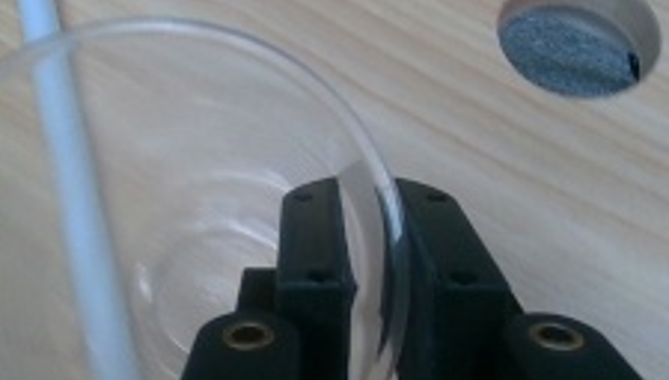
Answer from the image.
**Which has the lower depth value, the spot at pixel <509, 319> or the spot at pixel <512, 60>?**
The spot at pixel <509, 319> is nearer the lens.

